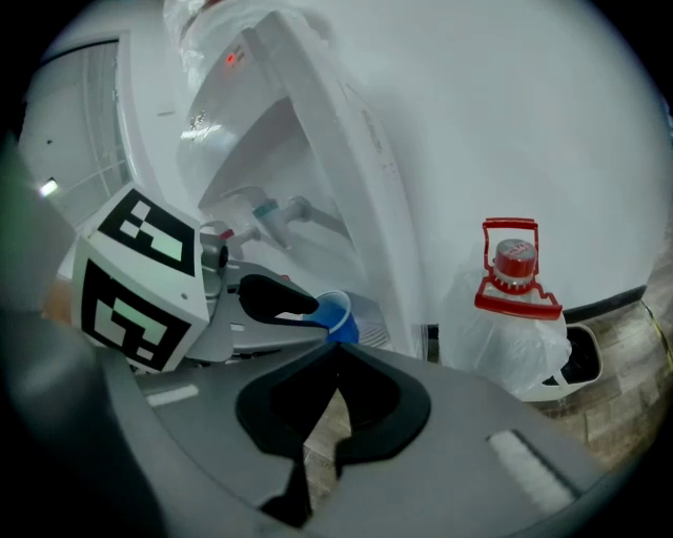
<question>I want the one farther from the camera, the spot at (389, 305) or the grey slotted drip tray seen at (370, 321).</question>
<answer>the grey slotted drip tray seen at (370, 321)</answer>
<question>Of the spot at (302, 174) and the spot at (220, 345), which is a longer way from the camera?</question>
<answer>the spot at (302, 174)</answer>
<question>How much distance separates the camera from the spot at (322, 178)?</question>
<answer>13.8 cm</answer>
<question>Say the depth of the spot at (354, 305).</question>
<answer>23.2 cm</answer>
<question>How far does the camera sit from the spot at (221, 151)?</question>
<answer>12.2 cm</answer>
<question>How long would a straight line from the spot at (381, 284) to the grey slotted drip tray seen at (370, 321) be?</question>
<answer>10.9 cm</answer>
<question>From where this photo was taken, how far away is the spot at (381, 284)?</question>
<answer>15.5 cm</answer>
